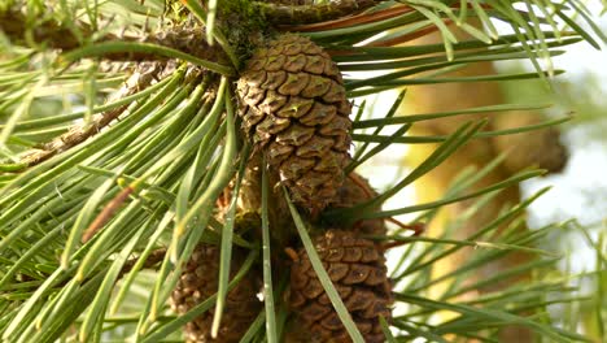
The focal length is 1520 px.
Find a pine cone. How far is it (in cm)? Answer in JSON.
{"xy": [298, 117], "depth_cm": 45.5}
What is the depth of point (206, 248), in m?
0.507
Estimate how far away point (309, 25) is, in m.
0.480
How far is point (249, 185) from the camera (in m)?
0.511
